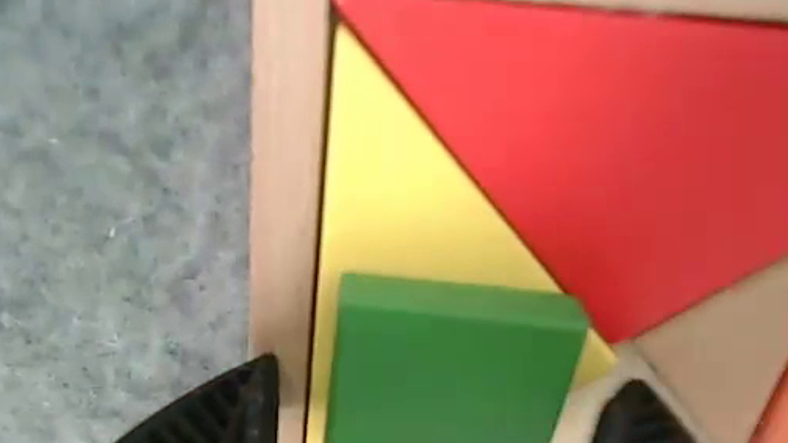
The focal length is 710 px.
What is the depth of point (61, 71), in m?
0.116
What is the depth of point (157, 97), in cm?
11.6
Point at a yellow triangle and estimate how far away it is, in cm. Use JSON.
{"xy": [405, 213], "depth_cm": 10.8}
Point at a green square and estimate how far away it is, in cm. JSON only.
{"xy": [451, 374], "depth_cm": 11.2}
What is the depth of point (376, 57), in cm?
9.7
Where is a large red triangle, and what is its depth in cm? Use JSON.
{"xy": [635, 140], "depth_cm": 9.9}
